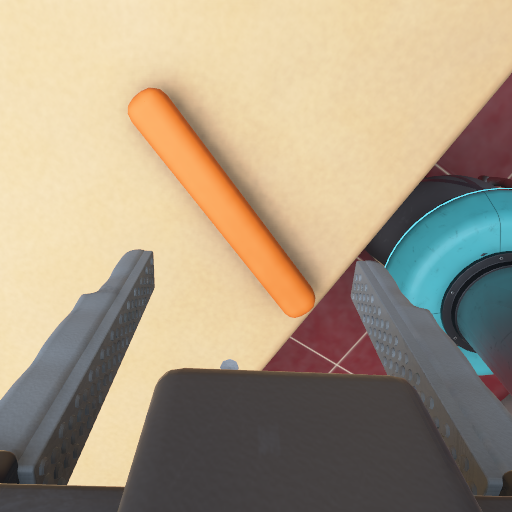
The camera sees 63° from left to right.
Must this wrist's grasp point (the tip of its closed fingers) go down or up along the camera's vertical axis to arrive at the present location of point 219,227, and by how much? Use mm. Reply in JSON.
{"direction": "up", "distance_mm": 26}

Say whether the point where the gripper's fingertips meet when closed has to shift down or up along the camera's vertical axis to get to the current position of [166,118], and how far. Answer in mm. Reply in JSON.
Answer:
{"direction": "up", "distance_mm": 87}

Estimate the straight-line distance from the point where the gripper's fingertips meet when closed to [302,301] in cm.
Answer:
12.2

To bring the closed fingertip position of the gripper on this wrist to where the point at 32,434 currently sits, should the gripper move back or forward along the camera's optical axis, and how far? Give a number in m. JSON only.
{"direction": "back", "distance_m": 0.091}

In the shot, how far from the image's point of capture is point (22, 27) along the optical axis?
9.62 inches

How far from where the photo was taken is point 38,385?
0.089 m

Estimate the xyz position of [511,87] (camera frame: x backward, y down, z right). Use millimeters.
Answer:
(-937, -382, 579)

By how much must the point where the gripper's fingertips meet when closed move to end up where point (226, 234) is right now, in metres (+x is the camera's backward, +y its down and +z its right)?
(-0.098, -0.021, -0.018)

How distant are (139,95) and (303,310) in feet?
0.562

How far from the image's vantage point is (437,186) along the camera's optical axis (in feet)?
2.677

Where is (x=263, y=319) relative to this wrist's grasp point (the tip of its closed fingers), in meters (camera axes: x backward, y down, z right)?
(-0.150, 0.042, 0.006)

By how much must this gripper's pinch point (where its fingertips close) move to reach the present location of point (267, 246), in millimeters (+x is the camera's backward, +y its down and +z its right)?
(-101, -14, 8)

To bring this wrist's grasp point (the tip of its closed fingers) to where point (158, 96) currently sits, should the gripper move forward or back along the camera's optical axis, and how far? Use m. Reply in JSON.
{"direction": "forward", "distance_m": 0.069}

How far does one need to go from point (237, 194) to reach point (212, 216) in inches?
0.83

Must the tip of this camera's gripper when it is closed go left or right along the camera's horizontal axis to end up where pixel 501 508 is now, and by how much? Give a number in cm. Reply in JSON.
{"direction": "right", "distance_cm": 3.5}

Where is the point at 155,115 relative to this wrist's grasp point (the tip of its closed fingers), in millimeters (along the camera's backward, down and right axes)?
(-69, -88, -57)

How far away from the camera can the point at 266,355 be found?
332 mm

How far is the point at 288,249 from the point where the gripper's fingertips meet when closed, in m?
0.131

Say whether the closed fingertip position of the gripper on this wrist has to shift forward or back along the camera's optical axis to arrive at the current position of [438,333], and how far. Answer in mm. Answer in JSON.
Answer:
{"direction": "back", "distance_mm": 50}

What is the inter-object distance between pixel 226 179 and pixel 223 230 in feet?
0.106
